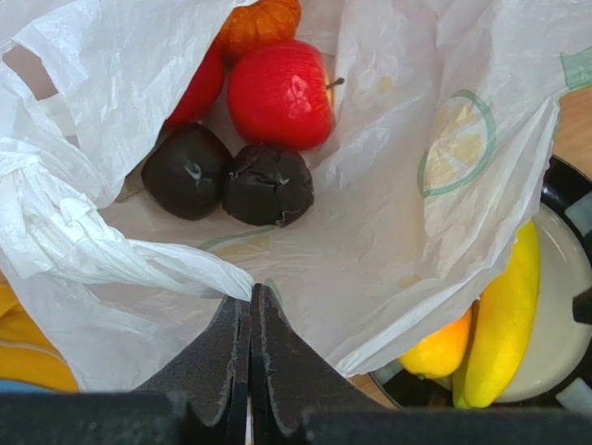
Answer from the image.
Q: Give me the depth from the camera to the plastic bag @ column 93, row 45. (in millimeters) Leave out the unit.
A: 160
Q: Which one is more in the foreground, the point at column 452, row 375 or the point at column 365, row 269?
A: point at column 365, row 269
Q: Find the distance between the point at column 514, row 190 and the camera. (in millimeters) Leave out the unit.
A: 266
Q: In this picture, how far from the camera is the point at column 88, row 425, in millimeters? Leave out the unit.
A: 32
